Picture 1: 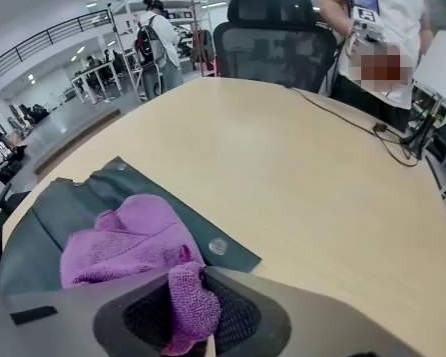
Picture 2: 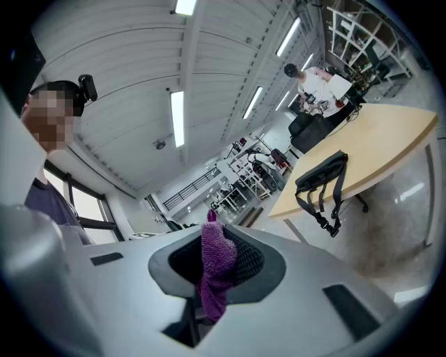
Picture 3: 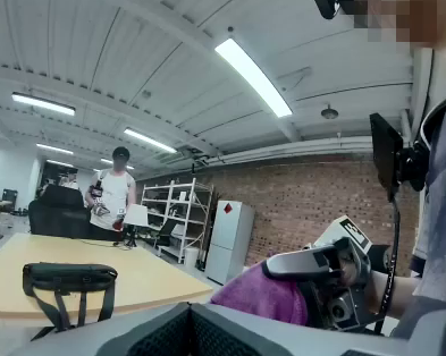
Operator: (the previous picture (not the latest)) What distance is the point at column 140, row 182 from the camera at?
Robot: 274.5cm
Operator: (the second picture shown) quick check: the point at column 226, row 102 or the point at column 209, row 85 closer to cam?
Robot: the point at column 209, row 85
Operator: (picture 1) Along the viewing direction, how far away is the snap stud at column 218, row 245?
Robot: 15.1cm
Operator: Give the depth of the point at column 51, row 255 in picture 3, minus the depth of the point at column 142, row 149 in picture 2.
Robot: -150.0cm
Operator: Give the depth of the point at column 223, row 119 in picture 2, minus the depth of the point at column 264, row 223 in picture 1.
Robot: 305.1cm
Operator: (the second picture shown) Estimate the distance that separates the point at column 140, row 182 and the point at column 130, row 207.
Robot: 84.8cm
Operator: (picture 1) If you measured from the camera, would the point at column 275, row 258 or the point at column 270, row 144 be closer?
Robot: the point at column 275, row 258
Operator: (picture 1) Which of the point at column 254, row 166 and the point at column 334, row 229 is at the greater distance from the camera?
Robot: the point at column 254, row 166
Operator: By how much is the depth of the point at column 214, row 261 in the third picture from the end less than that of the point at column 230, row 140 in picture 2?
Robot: 420.6cm
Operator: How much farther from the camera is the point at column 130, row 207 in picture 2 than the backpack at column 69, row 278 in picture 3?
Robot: 181.2cm
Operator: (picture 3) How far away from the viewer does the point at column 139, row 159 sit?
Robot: 545.3cm
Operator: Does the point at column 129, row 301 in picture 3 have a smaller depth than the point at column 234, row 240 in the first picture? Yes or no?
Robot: no
